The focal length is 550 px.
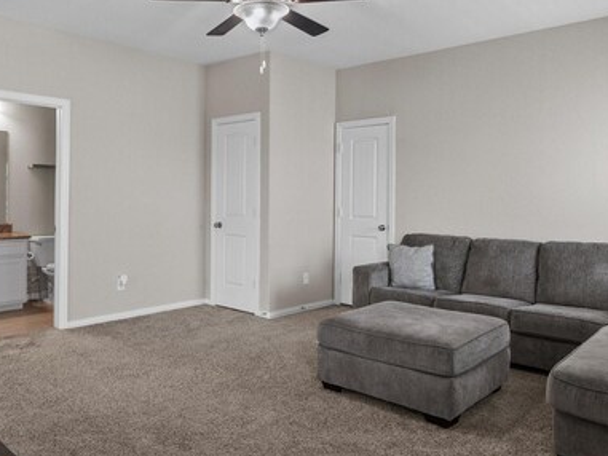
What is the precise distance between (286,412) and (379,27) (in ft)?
10.6

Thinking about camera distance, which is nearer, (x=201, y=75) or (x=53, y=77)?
(x=53, y=77)

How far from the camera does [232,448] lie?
107 inches

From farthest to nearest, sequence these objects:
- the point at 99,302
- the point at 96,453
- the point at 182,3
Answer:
the point at 99,302 > the point at 182,3 > the point at 96,453

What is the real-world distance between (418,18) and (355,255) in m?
2.62

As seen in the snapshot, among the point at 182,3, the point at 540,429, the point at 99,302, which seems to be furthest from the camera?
the point at 99,302

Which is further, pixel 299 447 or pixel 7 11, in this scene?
pixel 7 11

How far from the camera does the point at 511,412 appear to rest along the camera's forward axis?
3.32m

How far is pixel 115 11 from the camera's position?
13.8 feet

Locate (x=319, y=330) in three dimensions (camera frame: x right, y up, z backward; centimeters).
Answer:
(9, -64, -351)

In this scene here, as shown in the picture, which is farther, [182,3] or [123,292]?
[123,292]

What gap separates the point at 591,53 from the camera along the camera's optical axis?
460cm

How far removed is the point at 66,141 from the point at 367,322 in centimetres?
319

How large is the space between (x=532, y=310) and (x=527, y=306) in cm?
14

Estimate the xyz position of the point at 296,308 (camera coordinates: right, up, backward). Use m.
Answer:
(-0.10, -0.83, -5.82)

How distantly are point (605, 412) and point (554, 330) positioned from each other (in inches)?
58.7

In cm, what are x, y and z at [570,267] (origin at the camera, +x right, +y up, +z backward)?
(203, -29, -444)

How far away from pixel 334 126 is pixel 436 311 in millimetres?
3085

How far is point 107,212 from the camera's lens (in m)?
5.15

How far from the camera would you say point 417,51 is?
5.49 metres

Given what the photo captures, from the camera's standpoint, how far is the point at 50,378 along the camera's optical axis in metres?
3.57

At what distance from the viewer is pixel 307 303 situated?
596 cm

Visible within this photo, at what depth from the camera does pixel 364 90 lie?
19.6ft
